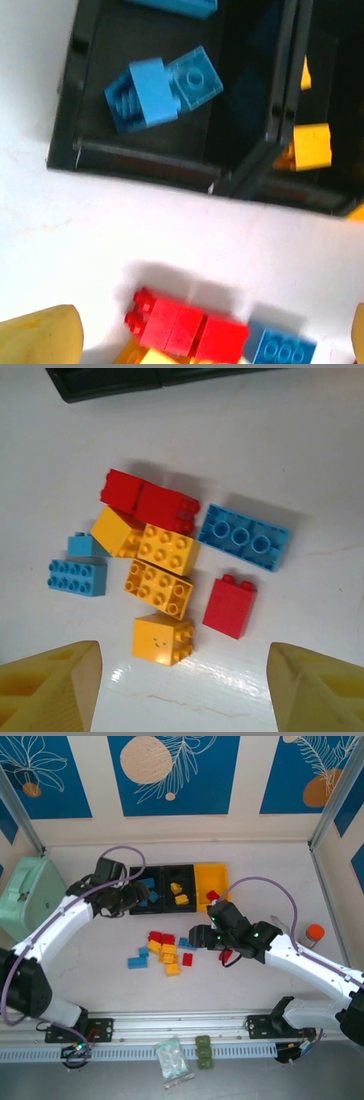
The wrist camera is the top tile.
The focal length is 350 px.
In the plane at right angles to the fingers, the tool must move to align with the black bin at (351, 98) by 12 cm to the right and 2 cm up.
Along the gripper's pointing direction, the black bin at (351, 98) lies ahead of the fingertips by 24 cm.
